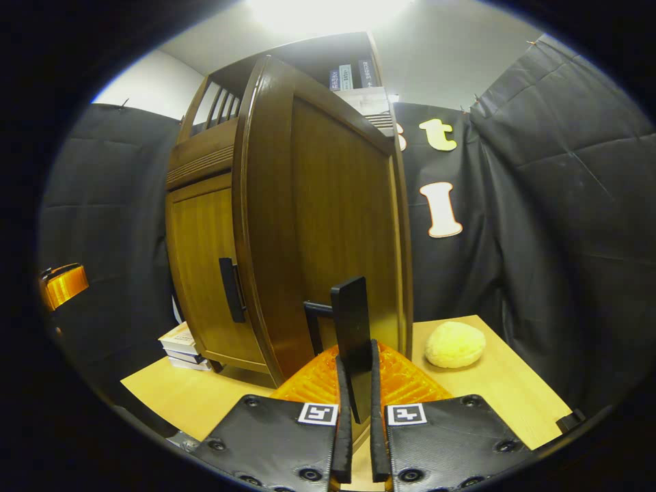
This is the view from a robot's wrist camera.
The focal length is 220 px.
closer: point (509, 116) or point (438, 294) = point (509, 116)
closer: point (295, 394) or point (367, 352) = point (295, 394)
closer: point (499, 180) or point (403, 108) = point (499, 180)
point (439, 147) observed depth = 1023 mm
dist point (509, 116) to point (403, 108) = 726 mm
point (439, 147) distance from point (367, 352) = 1303 mm
spatial distance point (499, 180) to point (438, 294) = 735 mm
